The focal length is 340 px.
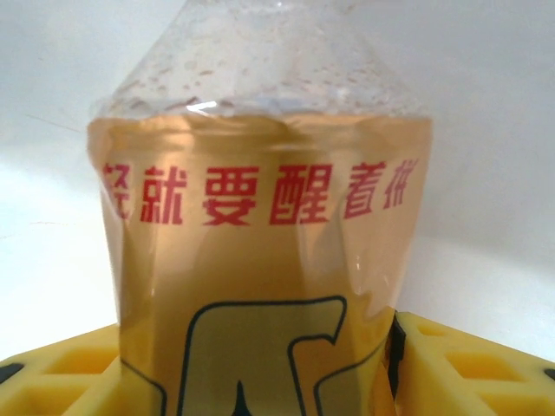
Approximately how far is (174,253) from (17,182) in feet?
0.467

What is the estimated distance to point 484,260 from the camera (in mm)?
117

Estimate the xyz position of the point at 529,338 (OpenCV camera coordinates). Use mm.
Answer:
(90, 46, 119)

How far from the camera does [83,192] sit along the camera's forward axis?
150 millimetres

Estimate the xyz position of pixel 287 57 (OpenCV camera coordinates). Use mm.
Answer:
(4, -51, 114)

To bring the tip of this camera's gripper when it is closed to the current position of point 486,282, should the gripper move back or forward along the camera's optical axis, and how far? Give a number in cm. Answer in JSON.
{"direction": "forward", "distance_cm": 2.4}

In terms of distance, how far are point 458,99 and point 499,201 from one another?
3.6 cm

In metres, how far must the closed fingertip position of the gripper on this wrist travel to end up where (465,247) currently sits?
0.071

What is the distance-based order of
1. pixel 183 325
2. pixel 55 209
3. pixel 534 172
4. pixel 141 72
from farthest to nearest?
pixel 55 209, pixel 141 72, pixel 534 172, pixel 183 325

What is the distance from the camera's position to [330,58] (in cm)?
11.2

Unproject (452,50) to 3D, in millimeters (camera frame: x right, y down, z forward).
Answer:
(54, -49, 104)

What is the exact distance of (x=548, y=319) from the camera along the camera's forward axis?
116 mm

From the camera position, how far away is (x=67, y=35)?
0.133 metres

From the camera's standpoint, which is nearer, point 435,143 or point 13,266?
point 435,143

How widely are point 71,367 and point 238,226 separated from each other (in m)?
0.048

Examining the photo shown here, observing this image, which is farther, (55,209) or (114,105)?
(55,209)

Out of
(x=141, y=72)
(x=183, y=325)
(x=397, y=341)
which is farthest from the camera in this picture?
(x=141, y=72)

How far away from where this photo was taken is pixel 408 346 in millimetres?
77

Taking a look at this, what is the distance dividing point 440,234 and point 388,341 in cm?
4.8

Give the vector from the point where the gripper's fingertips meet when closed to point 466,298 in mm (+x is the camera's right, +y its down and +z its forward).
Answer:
(67, -1, 27)

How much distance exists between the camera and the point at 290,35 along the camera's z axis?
113mm

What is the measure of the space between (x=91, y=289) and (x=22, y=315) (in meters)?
0.051

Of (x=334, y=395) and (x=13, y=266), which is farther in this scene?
(x=13, y=266)

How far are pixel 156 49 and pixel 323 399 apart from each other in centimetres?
12.5

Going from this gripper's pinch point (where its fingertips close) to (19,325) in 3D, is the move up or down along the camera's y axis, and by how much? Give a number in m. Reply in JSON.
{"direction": "down", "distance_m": 0.029}

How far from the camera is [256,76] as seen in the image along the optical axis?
116mm

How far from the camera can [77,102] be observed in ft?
0.457
